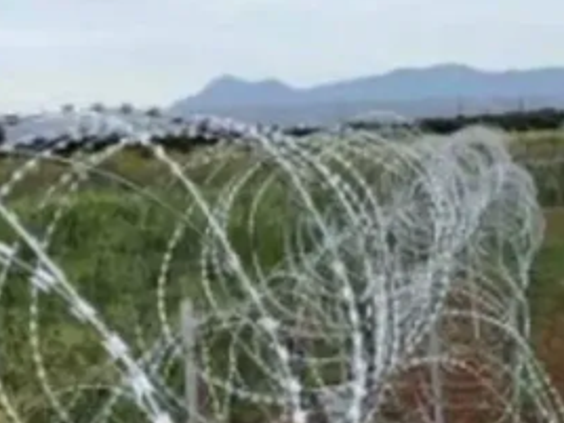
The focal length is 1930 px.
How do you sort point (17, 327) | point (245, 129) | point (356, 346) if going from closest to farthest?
1. point (356, 346)
2. point (245, 129)
3. point (17, 327)

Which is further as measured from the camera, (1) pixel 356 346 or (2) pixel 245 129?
(2) pixel 245 129

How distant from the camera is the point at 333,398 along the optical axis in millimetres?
3785

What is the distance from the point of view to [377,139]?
7.99 metres

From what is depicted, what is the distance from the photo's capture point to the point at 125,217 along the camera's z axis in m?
12.9

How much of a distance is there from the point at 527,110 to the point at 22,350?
1563 inches

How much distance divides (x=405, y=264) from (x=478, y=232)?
1298 millimetres

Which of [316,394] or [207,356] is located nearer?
[316,394]

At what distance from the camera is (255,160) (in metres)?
6.08

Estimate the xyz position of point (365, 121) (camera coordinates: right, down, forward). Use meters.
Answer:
(0.42, -0.45, 9.73)

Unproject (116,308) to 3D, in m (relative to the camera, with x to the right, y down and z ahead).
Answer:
(-0.87, 0.51, 10.21)

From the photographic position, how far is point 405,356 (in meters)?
4.61

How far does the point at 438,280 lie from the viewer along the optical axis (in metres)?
5.48

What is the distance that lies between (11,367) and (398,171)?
2.00 m

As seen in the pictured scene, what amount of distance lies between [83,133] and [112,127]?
9 cm

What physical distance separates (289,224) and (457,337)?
1133 mm

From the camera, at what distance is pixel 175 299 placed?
38.8ft

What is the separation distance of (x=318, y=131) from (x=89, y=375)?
49.1 inches

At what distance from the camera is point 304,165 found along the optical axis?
542 cm

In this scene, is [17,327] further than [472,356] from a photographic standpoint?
Yes

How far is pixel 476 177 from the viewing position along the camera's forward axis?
38.2 ft

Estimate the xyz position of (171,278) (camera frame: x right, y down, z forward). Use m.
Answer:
(-0.71, 0.43, 12.46)

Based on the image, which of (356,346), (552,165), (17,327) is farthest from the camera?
(552,165)
